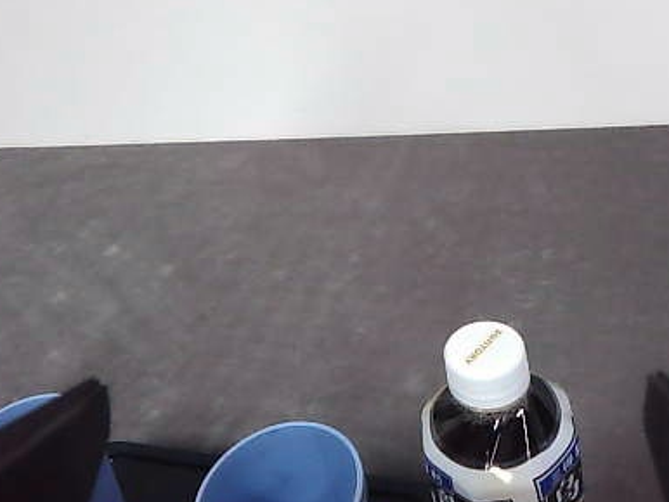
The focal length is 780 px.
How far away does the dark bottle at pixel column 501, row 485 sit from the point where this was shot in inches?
11.3 in
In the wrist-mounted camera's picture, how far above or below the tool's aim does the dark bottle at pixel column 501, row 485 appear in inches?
4.9 in down
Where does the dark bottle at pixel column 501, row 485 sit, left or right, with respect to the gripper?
right
